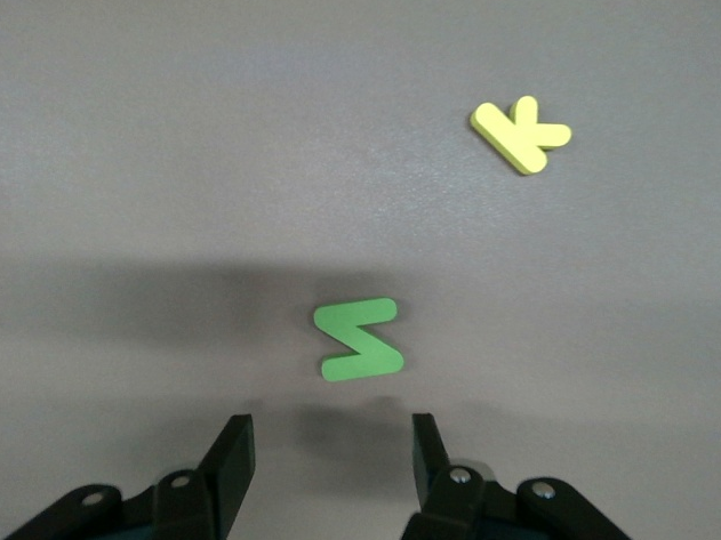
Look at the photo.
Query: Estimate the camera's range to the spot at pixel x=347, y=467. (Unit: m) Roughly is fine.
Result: About 0.18 m.
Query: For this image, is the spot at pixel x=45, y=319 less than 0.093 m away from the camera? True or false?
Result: false
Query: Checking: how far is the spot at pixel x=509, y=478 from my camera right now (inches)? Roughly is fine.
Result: Maybe 7 in.
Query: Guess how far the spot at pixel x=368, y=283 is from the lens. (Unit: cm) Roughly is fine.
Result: Maybe 17 cm.
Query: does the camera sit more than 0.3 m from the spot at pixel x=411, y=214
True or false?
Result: false
